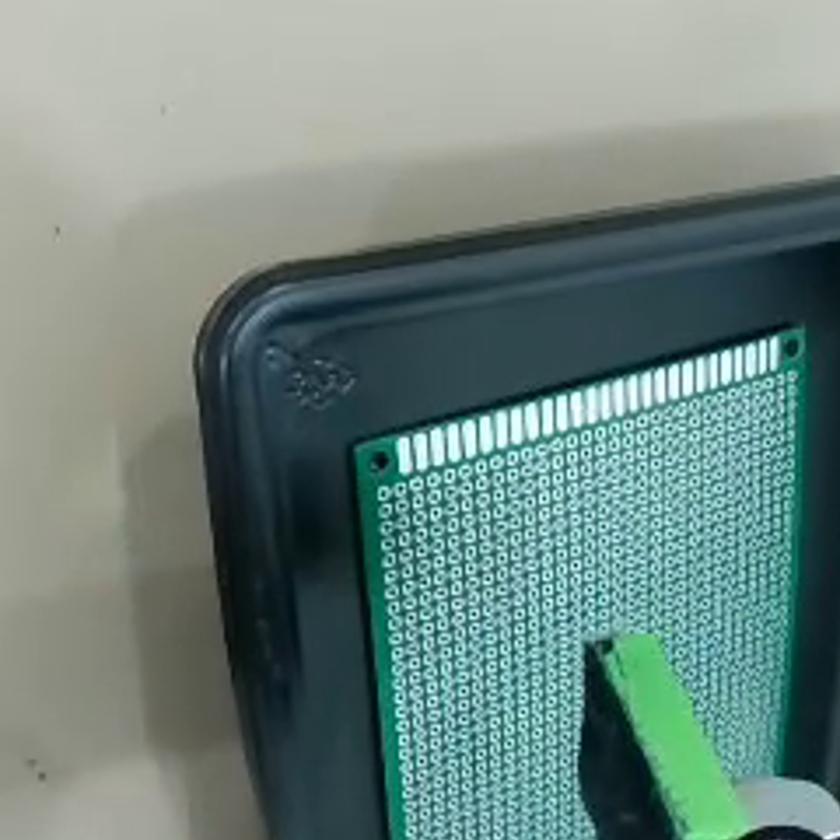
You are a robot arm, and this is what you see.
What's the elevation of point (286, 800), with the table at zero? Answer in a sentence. Its height is 0.029 m.
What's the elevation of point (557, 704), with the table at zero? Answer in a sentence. It's 0.000 m up.
